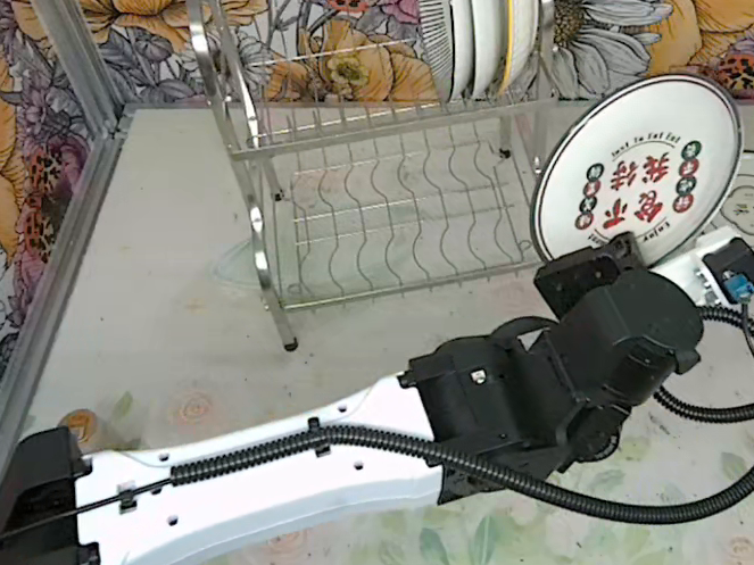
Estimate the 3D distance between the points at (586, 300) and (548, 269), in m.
0.131
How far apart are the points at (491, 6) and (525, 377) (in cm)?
35.7
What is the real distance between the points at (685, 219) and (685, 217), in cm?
0.2
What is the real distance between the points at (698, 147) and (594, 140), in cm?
11.1
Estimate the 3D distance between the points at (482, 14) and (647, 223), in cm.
22.7
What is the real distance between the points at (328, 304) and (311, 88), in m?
0.414
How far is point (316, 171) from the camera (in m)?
1.109
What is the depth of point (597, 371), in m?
0.475
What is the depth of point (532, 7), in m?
0.776
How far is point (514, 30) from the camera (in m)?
0.751
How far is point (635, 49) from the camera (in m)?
1.209
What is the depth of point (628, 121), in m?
0.764
